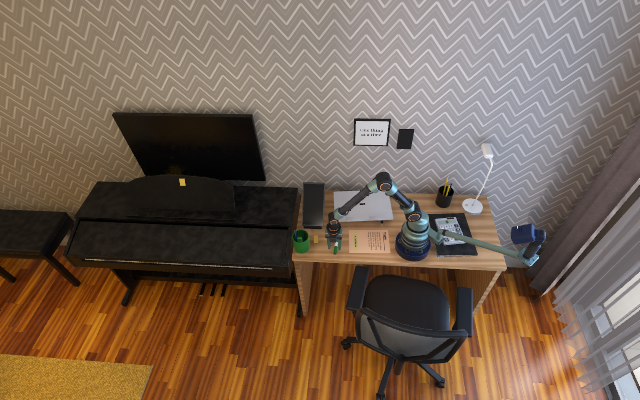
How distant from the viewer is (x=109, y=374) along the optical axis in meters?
2.308

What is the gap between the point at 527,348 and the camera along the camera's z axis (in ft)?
7.554

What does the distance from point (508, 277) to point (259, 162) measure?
6.227 ft

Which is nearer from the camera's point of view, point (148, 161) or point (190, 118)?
point (190, 118)

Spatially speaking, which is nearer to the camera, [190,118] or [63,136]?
[190,118]

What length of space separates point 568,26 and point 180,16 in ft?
5.040

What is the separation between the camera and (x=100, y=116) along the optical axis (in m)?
1.978

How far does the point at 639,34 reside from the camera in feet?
4.737

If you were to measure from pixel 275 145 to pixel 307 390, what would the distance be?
56.40 inches

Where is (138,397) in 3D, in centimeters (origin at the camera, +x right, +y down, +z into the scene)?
(-107.1, 116.5, 221.3)

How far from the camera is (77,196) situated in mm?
2515

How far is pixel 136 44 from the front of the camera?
165.3 cm

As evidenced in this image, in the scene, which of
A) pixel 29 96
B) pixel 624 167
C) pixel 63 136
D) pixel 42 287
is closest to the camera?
pixel 624 167

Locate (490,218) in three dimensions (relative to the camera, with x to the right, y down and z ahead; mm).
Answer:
(926, 101, 2038)

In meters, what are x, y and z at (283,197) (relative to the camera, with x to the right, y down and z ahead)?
(-0.208, -0.014, 2.141)

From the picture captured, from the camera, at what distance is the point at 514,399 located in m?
2.122

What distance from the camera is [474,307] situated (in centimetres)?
221.9

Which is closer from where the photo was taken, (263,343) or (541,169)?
(541,169)

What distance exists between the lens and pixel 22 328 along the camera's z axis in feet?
8.325

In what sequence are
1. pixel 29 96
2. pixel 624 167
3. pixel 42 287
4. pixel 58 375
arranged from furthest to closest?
1. pixel 42 287
2. pixel 58 375
3. pixel 29 96
4. pixel 624 167

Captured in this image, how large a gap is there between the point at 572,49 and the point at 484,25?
15.02 inches

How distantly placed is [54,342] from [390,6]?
2814mm

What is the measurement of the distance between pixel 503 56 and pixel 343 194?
1.012 metres
